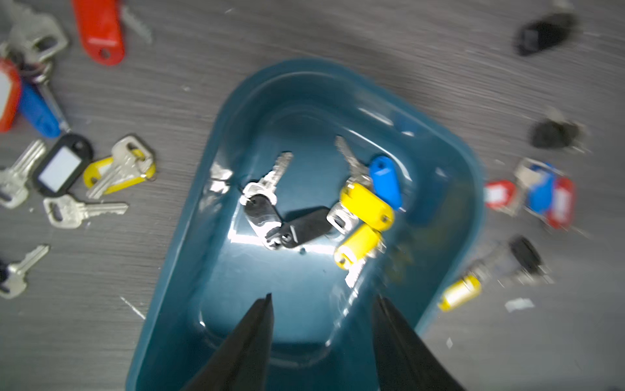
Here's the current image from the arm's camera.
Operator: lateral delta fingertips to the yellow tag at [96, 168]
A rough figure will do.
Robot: left: 6 inches
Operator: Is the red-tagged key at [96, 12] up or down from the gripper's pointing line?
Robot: up
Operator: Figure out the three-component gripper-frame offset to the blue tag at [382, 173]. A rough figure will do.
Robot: right: 2 inches, then up: 1 inch, then forward: 4 inches
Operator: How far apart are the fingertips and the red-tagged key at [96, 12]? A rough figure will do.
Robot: 8 inches
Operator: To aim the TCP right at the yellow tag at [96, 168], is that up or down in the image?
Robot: up
